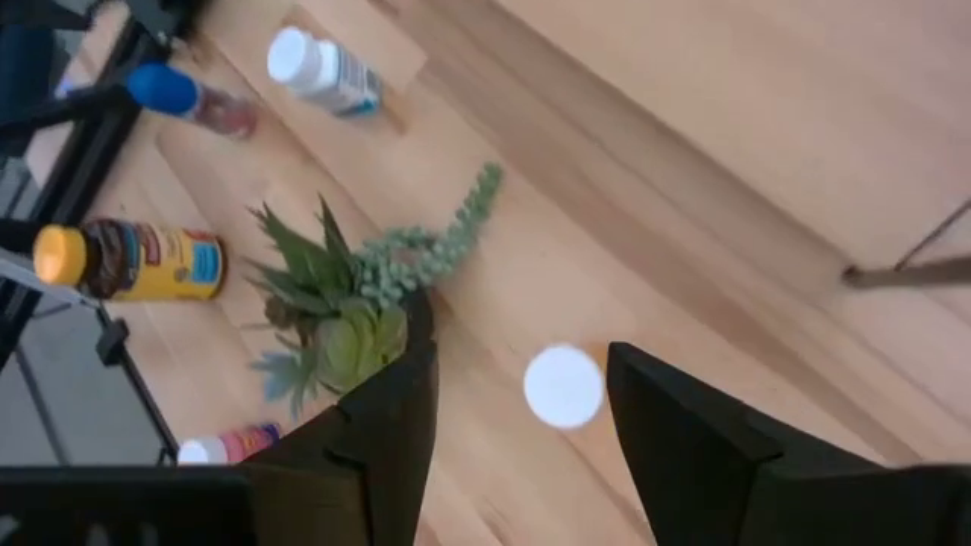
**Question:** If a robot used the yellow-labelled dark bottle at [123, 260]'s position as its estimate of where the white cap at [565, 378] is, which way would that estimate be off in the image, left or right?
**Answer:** left

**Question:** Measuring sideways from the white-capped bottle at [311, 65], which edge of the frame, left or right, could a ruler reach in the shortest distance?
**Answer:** left

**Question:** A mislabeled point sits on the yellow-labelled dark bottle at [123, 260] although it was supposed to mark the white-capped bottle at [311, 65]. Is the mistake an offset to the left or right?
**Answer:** left

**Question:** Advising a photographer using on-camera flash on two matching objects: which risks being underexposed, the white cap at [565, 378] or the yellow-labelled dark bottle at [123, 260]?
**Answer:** the yellow-labelled dark bottle

